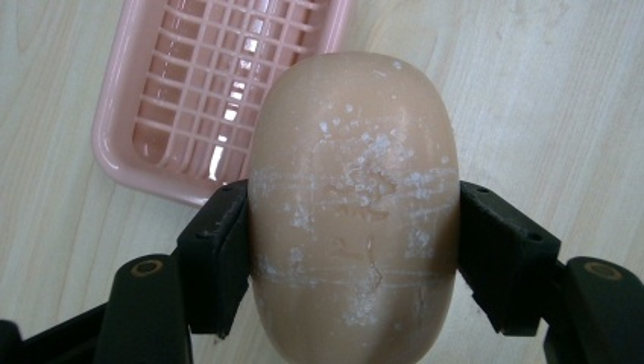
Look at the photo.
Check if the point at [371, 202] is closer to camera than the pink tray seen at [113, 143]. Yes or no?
yes

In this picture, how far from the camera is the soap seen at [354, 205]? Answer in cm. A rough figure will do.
Depth: 7 centimeters.

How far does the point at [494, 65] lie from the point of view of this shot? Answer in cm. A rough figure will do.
I'd estimate 16 centimeters.

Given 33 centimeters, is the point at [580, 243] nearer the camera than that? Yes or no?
yes

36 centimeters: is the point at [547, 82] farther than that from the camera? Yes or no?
no

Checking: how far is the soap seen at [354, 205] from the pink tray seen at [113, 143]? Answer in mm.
Close to 108 millimeters.

